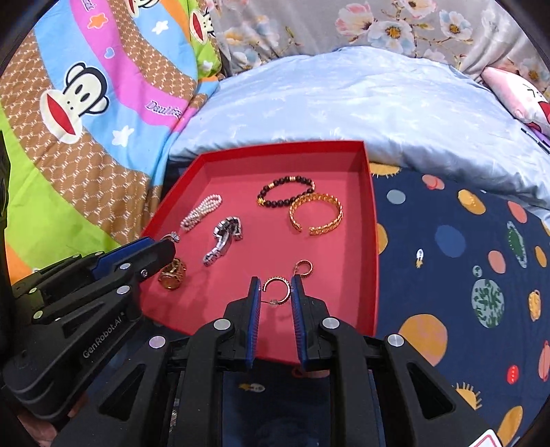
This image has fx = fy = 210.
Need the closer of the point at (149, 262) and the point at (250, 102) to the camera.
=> point at (149, 262)
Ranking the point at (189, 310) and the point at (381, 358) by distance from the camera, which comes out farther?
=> point at (189, 310)
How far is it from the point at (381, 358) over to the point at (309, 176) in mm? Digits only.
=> 244
